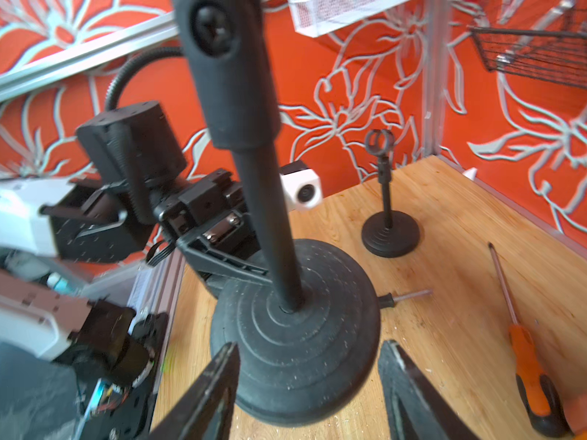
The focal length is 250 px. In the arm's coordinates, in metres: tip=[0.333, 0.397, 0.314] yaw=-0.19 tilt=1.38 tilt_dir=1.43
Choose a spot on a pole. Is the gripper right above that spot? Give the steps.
Pole: at (267, 213)
Going straight down, the gripper lands at: (332, 398)
Offset right in the image ~ -0.006 m
Offset up in the image ~ 0.027 m
Image right, in the arm's axes = (cos(yaw), sin(yaw)) = (cos(-0.19), sin(-0.19)) = (0.982, -0.189)
Image up, in the arm's axes = (-sin(yaw), cos(yaw)) = (0.189, 0.982)
Move = offset right * image right + offset up * image up = -0.006 * (0.982, -0.189) + 0.027 * (0.189, 0.982) = (-0.001, 0.028) m
New position = tip + move = (0.333, 0.397) + (-0.001, 0.028) = (0.332, 0.425) m
Distance to move = sqrt((-0.001)**2 + 0.028**2) = 0.028 m
Lined up (within 0.02 m)? 0.028 >= 0.02, so no
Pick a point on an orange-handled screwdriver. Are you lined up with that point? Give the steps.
Orange-handled screwdriver: at (527, 362)
Going straight down, the gripper lands at: (332, 398)
Offset right in the image ~ 0.200 m
Offset up in the image ~ 0.088 m
Image right, in the arm's axes = (cos(yaw), sin(yaw)) = (cos(-0.19), sin(-0.19)) = (0.982, -0.189)
Image up, in the arm's axes = (-sin(yaw), cos(yaw)) = (0.189, 0.982)
Move = offset right * image right + offset up * image up = 0.200 * (0.982, -0.189) + 0.088 * (0.189, 0.982) = (0.213, 0.049) m
New position = tip + move = (0.333, 0.397) + (0.213, 0.049) = (0.546, 0.446) m
Distance to move = sqrt(0.213**2 + 0.049**2) = 0.219 m
Lined up (within 0.02 m)? 0.219 >= 0.02, so no
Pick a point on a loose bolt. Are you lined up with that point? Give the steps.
Loose bolt: at (405, 297)
Going straight down, the gripper lands at: (332, 398)
Offset right in the image ~ 0.092 m
Offset up in the image ~ 0.202 m
Image right, in the arm's axes = (cos(yaw), sin(yaw)) = (cos(-0.19), sin(-0.19)) = (0.982, -0.189)
Image up, in the arm's axes = (-sin(yaw), cos(yaw)) = (0.189, 0.982)
Move = offset right * image right + offset up * image up = 0.092 * (0.982, -0.189) + 0.202 * (0.189, 0.982) = (0.129, 0.181) m
New position = tip + move = (0.333, 0.397) + (0.129, 0.181) = (0.462, 0.578) m
Distance to move = sqrt(0.129**2 + 0.181**2) = 0.222 m
Lined up (within 0.02 m)? 0.222 >= 0.02, so no
